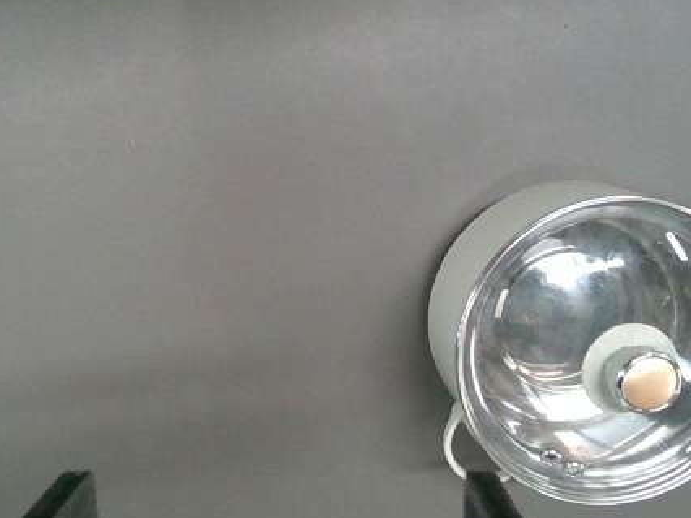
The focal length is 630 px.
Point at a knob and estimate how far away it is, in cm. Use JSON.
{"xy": [644, 379], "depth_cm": 42.3}
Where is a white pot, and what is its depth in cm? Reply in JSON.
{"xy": [474, 284], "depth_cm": 47.4}
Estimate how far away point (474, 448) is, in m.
0.624
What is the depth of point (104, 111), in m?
0.571
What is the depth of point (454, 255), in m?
0.554
